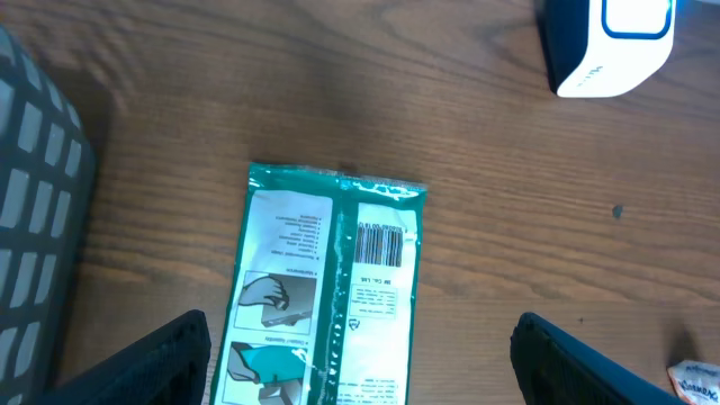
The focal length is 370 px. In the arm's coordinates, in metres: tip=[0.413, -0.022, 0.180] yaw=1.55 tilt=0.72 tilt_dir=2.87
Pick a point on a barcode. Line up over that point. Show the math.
Barcode: at (378, 240)
Where the gripper would land: (309, 306)
Gap right in the picture ≈ 0.050 m
Gap up in the picture ≈ 0.049 m
Picture right, in the arm's axes = (cos(yaw), sin(yaw)) = (cos(1.55), sin(1.55)) = (0.021, 1.000)
Picture up, in the arm's axes = (-sin(yaw), cos(yaw)) = (-1.000, 0.021)
Move = gap right * picture right + gap up * picture up = 0.050 * (0.021, 1.000) + 0.049 * (-1.000, 0.021) = (-0.048, 0.051) m
Target = tip + move = (0.413, -0.022) + (-0.048, 0.051) = (0.365, 0.029) m
Distance to move = sqrt((-0.048)^2 + 0.051^2) = 0.070 m
Lined up before moving (within 0.02 m)? 0.070 >= 0.02, so no
